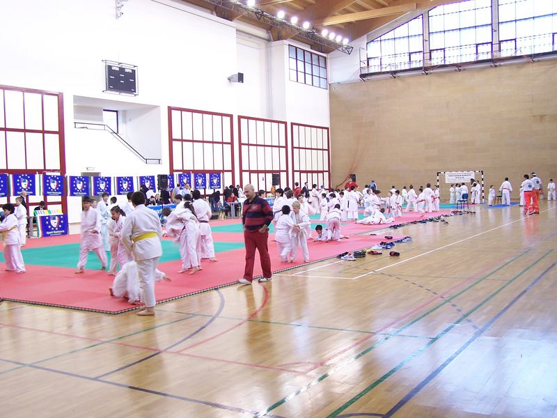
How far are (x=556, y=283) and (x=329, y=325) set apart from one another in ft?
14.4

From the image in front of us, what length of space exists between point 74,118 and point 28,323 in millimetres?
19994

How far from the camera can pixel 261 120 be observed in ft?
111

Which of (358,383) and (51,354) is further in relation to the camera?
(51,354)

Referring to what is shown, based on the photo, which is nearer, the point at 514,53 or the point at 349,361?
the point at 349,361

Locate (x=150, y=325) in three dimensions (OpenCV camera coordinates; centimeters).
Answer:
(-168, 152, 702)

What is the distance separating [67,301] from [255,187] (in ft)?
82.9

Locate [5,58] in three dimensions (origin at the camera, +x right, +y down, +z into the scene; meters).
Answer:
(-10.59, -5.81, 20.81)

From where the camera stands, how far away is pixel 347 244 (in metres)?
15.0

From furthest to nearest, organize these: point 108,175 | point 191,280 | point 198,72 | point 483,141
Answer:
point 483,141
point 198,72
point 108,175
point 191,280

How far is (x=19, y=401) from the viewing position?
457cm

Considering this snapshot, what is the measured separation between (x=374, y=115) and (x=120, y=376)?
35.4 meters

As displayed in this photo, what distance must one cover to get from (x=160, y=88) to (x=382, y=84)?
17554mm

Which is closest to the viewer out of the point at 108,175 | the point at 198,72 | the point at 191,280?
the point at 191,280

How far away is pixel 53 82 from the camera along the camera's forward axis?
22531 millimetres

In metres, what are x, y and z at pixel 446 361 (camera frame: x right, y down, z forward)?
(1.61, 1.46, 5.13)

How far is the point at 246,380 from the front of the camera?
4863mm

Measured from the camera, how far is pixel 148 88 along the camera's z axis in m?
26.4

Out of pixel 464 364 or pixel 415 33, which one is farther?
pixel 415 33

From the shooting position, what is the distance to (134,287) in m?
8.25

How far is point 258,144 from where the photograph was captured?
111ft

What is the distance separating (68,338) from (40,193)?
53.9 ft

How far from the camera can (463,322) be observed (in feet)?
21.5
